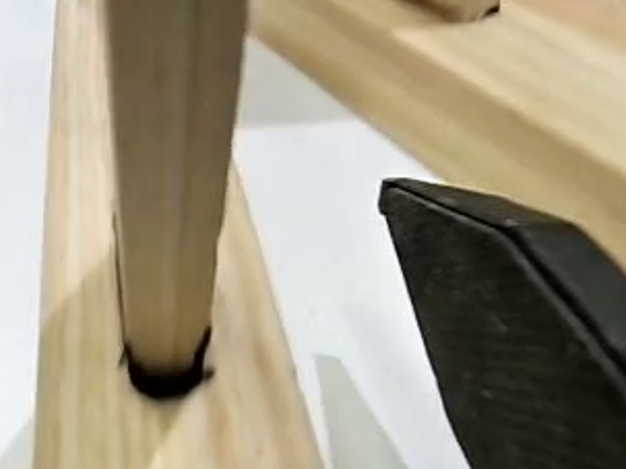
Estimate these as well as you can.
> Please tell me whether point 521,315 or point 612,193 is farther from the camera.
point 612,193
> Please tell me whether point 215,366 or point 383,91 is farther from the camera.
point 383,91
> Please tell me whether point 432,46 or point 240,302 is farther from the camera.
point 432,46
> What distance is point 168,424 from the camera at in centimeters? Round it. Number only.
8
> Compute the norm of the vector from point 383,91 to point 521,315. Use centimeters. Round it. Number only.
10
